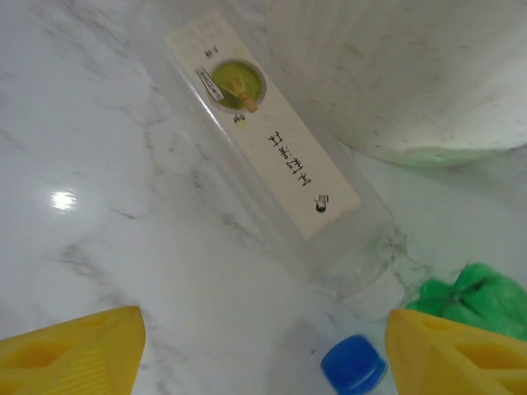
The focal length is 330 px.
Suppose a fan blew on the green bottle near <469, 300> from the side that faces the centre of the picture. Which way would it get pushed, right or left?
[1] right [2] left
-> [1] right
After the wrist spins the camera 180 degrees about its viewing axis, where does the blue cap near <352, 366> appear, right or left?
[1] right [2] left
-> [2] left
If a tracker's offset is estimated x minus true x (rightward positive), and it put the estimate on the long pale label near <263, 140> when the truth was the green bottle near <469, 300>, is the offset positive or negative?
[1] negative [2] positive
-> [1] negative
Tearing strips off a print of this image starting at its top, which of the blue cap near <352, 366> or the green bottle near <469, 300> is torn away first?
[1] the green bottle [2] the blue cap
-> [1] the green bottle
If the blue cap near <352, 366> and the long pale label near <263, 140> were packed into a tray keeping their left-to-right order from the photo, which end would the long pale label near <263, 140> go in, left or right?
[1] right [2] left
-> [2] left
